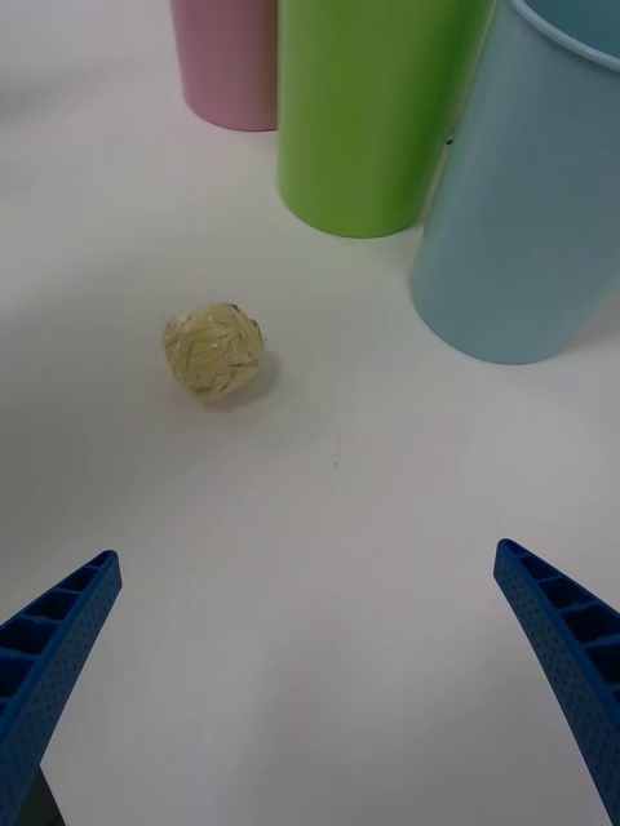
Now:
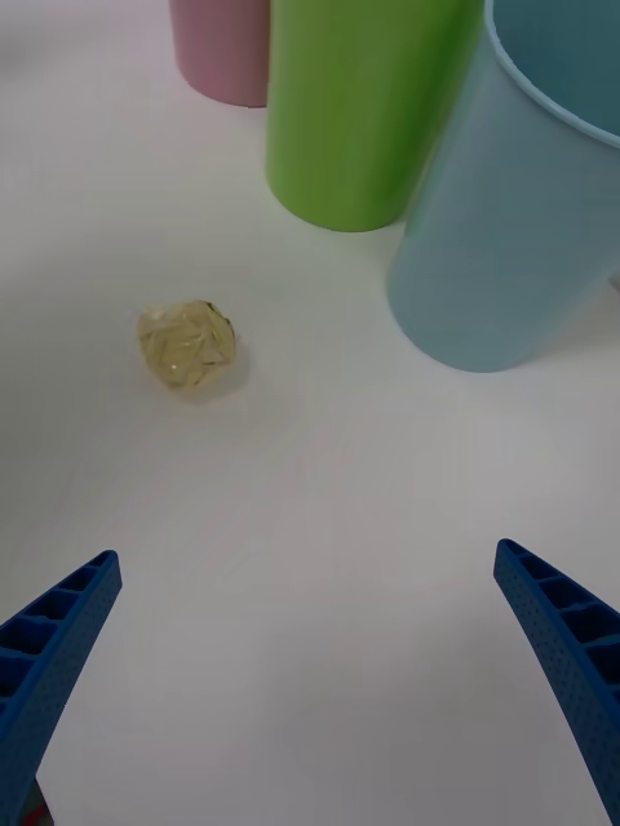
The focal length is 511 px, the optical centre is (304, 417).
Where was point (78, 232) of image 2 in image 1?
[95, 254]
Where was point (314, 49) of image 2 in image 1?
[324, 49]
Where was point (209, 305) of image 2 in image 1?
[235, 307]
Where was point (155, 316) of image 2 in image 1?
[181, 320]
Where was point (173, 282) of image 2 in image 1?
[193, 294]
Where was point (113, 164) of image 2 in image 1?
[126, 190]
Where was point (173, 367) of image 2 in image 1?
[200, 370]
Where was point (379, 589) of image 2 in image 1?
[438, 595]
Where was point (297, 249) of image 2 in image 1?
[316, 257]
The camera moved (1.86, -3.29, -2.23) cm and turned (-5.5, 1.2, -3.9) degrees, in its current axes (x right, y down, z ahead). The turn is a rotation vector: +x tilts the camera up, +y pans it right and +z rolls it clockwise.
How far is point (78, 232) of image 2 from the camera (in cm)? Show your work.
In image 1: (95, 254)
Lens distortion: small
Without the rotation = (95, 254) rotated by (5.5, -1.2, 3.9) degrees = (88, 181)
Shift in y = 181 - 232 = -51 px
Pixels from centre = 181 - 417 = -236 px
Depth = (focal length × move down - pixels from centre × move ahead) / shift = (511 × (-3.29) - (-236) × (-2.23)) / (-51) = (-1681.19 - 526.28) / (-51) = -2207.47 / (-51) = 43.3 cm
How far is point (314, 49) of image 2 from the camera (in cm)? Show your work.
In image 1: (324, 49)
Lens distortion: too large to triangulate
Estimated depth ≈ 34.2 cm
